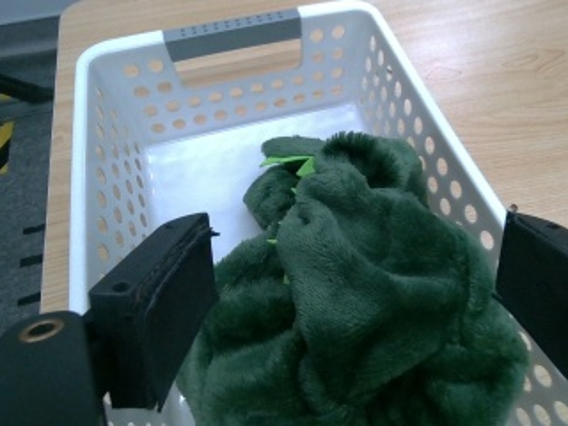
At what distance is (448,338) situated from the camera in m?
0.141

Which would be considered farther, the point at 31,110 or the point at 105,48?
the point at 31,110

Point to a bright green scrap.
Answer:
[307,165]

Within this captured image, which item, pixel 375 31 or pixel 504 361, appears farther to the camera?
pixel 375 31

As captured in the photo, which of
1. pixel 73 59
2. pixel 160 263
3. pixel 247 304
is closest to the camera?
pixel 160 263

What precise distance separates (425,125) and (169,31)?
0.500ft

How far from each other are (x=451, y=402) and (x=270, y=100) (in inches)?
8.27

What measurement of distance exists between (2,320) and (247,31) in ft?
2.989

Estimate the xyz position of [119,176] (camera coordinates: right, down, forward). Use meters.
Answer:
(-0.087, -0.019, 0.213)

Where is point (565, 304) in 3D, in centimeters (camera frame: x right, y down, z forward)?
(5.6, 1.8, 7.2)

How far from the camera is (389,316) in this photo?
0.421 ft

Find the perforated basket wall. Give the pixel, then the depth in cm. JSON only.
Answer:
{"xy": [107, 220], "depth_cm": 18.3}

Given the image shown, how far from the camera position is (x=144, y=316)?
0.068 m

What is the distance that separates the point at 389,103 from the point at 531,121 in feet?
0.429

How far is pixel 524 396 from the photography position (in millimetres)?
160

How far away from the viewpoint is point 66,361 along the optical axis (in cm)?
5.7

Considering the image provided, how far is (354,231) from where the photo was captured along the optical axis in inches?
6.07

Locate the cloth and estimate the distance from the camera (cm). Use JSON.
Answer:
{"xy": [366, 293], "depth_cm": 13.0}

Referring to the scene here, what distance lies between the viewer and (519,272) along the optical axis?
0.279 feet

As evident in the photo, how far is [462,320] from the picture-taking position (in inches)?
5.62
